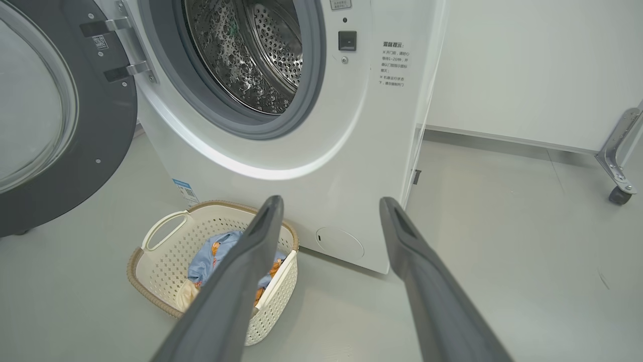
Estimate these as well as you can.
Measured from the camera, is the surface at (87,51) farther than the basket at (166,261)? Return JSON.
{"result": false}
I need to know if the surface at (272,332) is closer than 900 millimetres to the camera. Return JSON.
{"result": true}
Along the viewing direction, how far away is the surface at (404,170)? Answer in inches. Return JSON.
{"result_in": 13.3}
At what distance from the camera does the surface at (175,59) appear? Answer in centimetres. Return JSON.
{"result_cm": 40.9}
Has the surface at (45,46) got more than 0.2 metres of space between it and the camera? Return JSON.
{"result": true}
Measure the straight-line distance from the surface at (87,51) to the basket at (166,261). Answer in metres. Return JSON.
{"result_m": 0.386}
